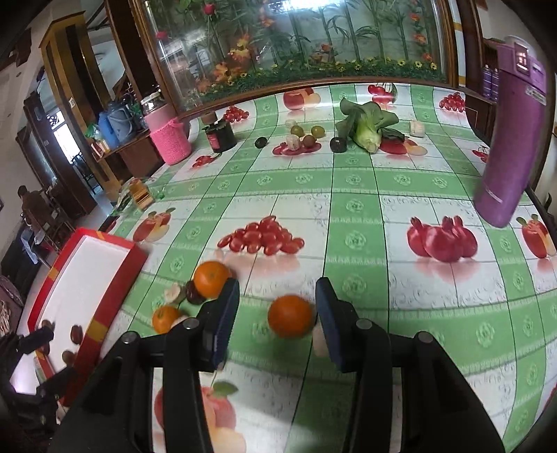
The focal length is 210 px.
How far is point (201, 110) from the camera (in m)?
1.12
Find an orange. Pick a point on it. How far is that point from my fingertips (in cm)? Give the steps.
Where the fingertips would meet: at (278, 288), depth ≈ 12.9 cm
Orange: at (291, 313), depth ≈ 13.5 cm
Ahead = object depth - fingertip depth = 13.5 - 12.9 = 0.6 cm
Right of the fingertips ≈ 0.9 cm
Down from the fingertips ≈ 1.9 cm
Straight-line distance = √(ahead² + right² + down²) = √(0.6² + 0.9² + 1.9²) = 2.2 cm
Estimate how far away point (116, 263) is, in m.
0.25
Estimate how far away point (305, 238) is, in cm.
21.2
